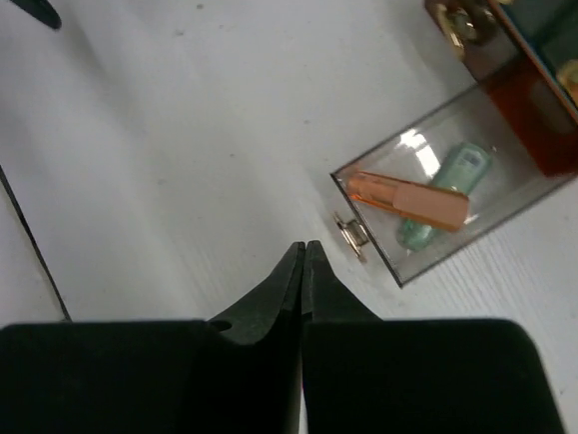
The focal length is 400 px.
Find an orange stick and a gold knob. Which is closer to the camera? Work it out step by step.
Orange stick: at (407, 198), depth: about 26.7 cm
Gold knob: at (348, 235), depth: about 29.6 cm
Comparison: 26.7 < 29.6
Answer: orange stick
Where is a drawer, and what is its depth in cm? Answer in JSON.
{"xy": [519, 172], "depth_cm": 28.9}
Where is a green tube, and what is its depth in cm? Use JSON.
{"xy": [446, 183], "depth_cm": 29.0}
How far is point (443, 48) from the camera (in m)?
0.298
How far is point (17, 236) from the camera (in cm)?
31.6
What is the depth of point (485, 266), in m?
0.289
